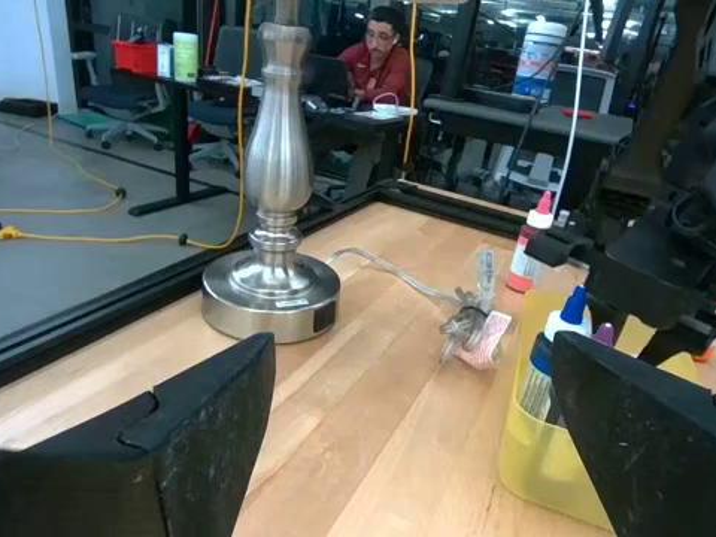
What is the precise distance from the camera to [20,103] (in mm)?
3575

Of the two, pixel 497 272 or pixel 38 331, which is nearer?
pixel 38 331

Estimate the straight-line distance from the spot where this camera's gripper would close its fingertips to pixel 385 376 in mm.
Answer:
285

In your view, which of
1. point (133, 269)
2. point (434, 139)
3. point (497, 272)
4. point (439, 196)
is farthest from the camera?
point (133, 269)

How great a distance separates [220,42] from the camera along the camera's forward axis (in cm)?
203.5

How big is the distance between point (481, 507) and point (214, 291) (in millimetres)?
258

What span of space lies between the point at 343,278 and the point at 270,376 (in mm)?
436

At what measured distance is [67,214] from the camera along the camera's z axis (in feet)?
7.588

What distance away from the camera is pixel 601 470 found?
3.37 inches

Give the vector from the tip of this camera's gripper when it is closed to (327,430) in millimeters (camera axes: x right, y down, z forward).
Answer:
(-34, 89, 215)

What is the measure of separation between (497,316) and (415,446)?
143mm

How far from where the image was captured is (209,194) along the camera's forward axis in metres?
2.771

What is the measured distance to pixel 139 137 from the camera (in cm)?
363.1

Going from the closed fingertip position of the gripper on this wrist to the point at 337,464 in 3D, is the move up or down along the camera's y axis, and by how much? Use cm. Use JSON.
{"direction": "down", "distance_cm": 10.2}

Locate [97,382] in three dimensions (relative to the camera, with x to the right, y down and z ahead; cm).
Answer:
(-18.0, 7.9, 33.7)

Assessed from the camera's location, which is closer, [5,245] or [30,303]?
[30,303]

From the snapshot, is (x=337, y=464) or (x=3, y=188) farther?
(x=3, y=188)

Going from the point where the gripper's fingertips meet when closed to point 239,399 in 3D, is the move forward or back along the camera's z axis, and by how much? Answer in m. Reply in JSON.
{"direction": "back", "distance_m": 0.024}

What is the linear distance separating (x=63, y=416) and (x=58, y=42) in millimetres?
4132

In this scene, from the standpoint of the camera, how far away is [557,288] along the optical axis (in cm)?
59.1

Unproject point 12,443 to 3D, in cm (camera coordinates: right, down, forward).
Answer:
(-19.9, 10.1, 28.1)

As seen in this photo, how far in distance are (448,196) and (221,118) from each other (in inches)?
84.58

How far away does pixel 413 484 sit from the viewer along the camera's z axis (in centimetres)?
29.2

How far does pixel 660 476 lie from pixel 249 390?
0.069m

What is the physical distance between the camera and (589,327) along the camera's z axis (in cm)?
30.7

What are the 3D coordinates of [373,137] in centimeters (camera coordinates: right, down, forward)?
(4.8, -38.6, 143.4)

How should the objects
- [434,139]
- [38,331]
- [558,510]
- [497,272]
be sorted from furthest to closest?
[434,139]
[497,272]
[38,331]
[558,510]
